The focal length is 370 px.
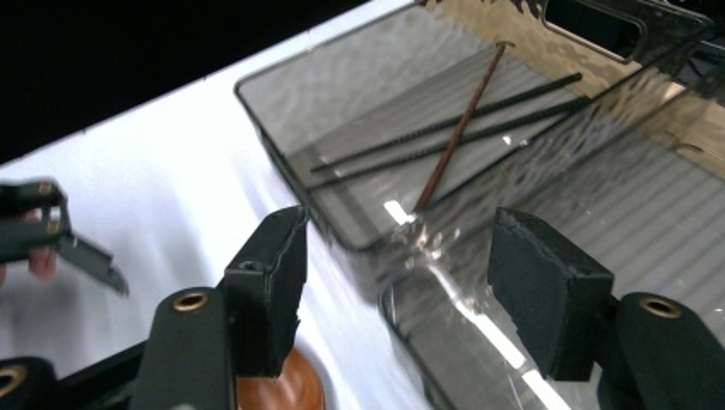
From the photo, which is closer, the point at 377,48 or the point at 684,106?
the point at 684,106

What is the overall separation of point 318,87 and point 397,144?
0.244ft

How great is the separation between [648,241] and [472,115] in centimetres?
14.9

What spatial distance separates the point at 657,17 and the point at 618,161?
112 mm

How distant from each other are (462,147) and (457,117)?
31 mm

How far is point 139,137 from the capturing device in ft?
1.15

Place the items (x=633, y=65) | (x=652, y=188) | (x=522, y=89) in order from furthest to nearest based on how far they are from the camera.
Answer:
(x=522, y=89) > (x=633, y=65) > (x=652, y=188)

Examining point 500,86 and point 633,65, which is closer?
point 633,65

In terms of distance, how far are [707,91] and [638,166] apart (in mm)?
55

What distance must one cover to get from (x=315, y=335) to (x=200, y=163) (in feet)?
0.61

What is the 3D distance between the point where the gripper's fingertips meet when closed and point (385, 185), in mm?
165

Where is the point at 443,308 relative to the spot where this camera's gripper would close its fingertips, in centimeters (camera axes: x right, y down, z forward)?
(3.9, 5.4, 10.5)

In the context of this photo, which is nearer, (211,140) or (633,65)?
(633,65)

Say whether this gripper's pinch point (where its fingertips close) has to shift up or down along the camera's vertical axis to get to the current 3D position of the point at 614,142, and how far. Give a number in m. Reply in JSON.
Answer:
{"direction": "up", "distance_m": 0.037}

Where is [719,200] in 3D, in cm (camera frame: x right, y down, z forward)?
(22.6, -0.3, 23.4)

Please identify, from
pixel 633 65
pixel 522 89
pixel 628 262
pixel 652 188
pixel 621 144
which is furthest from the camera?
pixel 522 89

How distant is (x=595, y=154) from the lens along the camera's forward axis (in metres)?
0.18

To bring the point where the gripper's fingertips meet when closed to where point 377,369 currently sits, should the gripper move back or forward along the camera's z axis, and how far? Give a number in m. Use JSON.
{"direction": "forward", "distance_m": 0.092}

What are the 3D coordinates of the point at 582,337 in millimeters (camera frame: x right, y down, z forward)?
(42, 25, 70)

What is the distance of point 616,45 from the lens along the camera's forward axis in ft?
0.90

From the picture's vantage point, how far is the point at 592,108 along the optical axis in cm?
19.7

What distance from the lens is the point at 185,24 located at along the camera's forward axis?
19.90 inches

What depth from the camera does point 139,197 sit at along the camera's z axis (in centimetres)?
30.5

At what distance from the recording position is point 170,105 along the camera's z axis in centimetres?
37.3

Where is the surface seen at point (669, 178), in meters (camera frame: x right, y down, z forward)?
(0.206, -0.018, 0.247)

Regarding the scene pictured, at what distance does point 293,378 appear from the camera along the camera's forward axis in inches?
7.61

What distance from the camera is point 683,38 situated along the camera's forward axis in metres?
0.23
